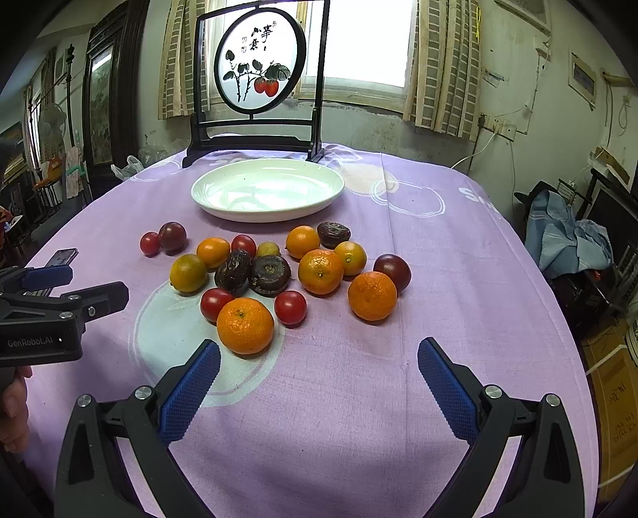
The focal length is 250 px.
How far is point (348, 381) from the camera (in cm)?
17.6
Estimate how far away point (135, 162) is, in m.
0.95
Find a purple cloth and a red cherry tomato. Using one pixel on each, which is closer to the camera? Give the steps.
Purple cloth: at (333, 423), depth ≈ 14.9 cm
Red cherry tomato: at (291, 306), depth ≈ 20.6 cm
Compare the depths: 14.9 < 20.6
Closer: purple cloth
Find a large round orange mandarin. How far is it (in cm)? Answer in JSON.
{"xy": [244, 322], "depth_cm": 17.2}
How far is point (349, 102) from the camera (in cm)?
95.2
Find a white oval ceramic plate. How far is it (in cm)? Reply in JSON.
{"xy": [260, 189], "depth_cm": 41.3}
